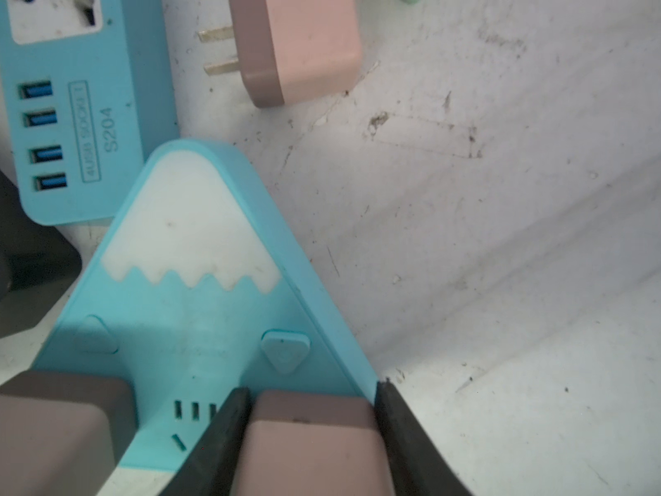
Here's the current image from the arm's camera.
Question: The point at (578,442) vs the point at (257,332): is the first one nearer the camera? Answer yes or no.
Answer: no

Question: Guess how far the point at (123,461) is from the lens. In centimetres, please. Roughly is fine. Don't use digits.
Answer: ten centimetres

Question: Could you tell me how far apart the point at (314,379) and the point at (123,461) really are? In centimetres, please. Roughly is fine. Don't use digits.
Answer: eight centimetres

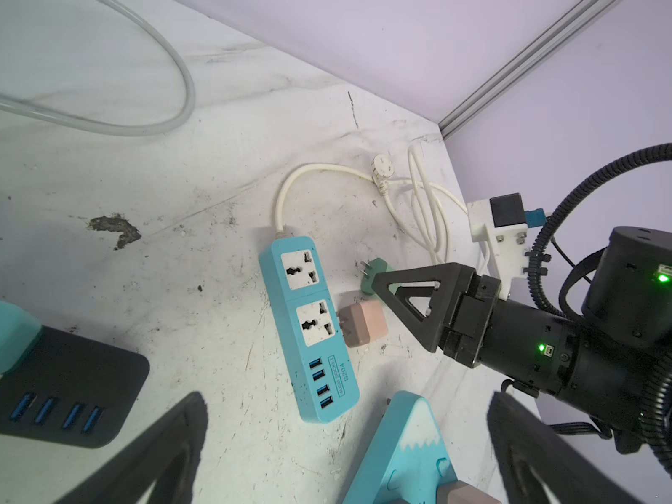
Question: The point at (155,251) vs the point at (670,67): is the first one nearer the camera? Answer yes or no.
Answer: yes

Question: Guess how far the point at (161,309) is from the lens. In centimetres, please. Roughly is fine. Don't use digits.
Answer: twenty-three centimetres

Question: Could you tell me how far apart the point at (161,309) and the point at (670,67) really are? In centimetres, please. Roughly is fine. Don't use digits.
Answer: seventy-four centimetres

